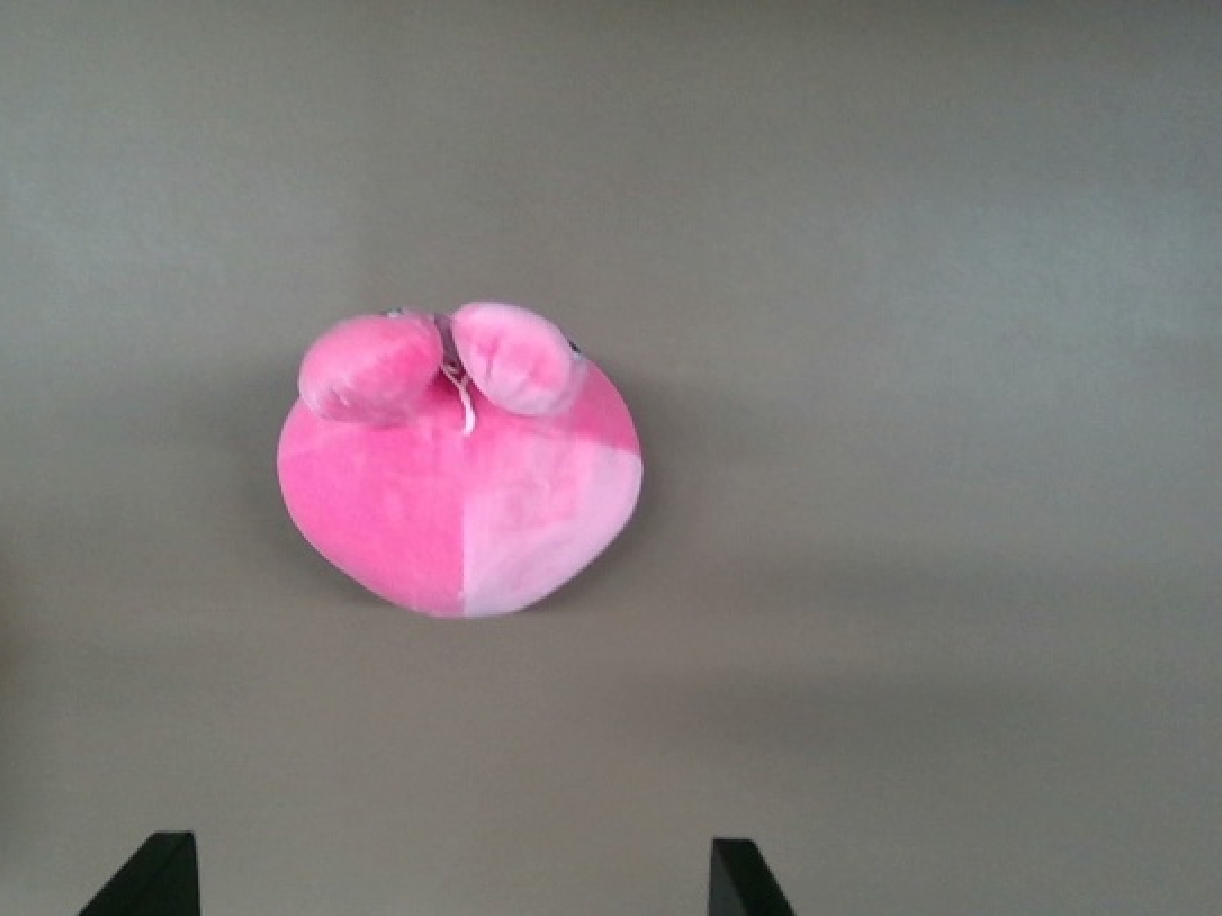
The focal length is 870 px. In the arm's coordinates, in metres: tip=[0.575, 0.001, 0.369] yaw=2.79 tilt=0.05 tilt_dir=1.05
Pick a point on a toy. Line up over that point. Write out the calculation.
Toy: at (462, 460)
Going straight down, the gripper lands at: (497, 582)
Offset right in the image ≈ -0.013 m
Offset up in the image ≈ 0.059 m
Image right, in the arm's axes = (cos(yaw), sin(yaw)) = (cos(2.79), sin(2.79)) = (-0.939, 0.344)
Image up, in the arm's axes = (-sin(yaw), cos(yaw)) = (-0.344, -0.939)
Move = offset right × image right + offset up × image up = -0.013 × (-0.939, 0.344) + 0.059 × (-0.344, -0.939) = (-0.008, -0.060) m
Goal = tip + move = (0.575, 0.001) + (-0.008, -0.060) = (0.567, -0.059) m
Distance to move = √((-0.008)² + (-0.060)²) = 0.061 m
Lined up before moving (within 0.02 m)? 0.061 ≥ 0.02, so no
